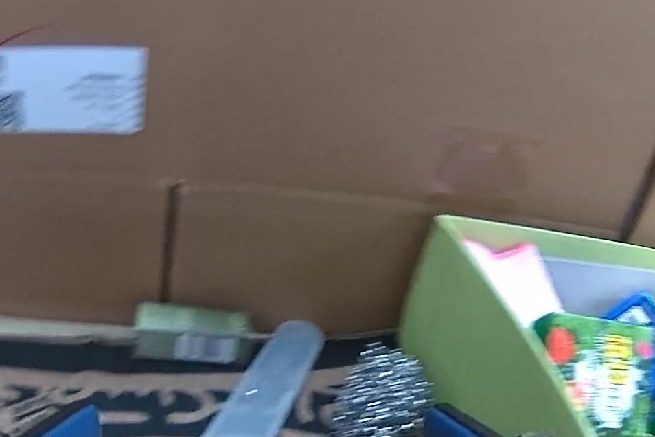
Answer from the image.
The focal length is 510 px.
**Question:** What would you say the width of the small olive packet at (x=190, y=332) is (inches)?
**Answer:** 1.2

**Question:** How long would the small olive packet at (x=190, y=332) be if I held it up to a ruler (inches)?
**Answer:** 2.5

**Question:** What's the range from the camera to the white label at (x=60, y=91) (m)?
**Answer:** 0.200

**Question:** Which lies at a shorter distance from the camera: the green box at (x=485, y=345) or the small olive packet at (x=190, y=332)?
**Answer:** green box

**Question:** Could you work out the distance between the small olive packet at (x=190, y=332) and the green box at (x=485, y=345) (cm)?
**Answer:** 14.8

